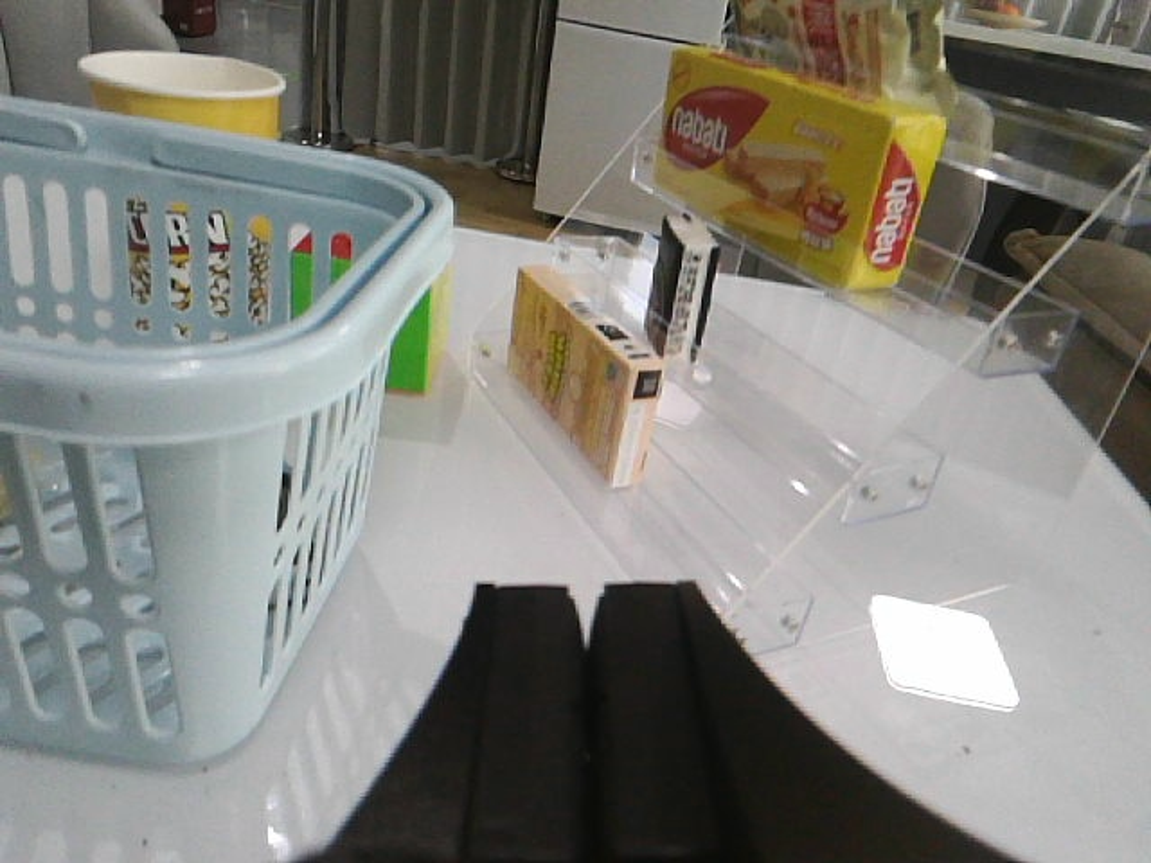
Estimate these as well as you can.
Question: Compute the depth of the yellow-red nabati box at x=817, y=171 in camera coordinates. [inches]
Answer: 18.4 in

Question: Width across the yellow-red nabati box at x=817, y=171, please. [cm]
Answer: 9.2 cm

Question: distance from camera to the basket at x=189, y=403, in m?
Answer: 0.214 m

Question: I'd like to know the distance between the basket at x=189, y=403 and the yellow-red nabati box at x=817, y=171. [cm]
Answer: 35.9 cm

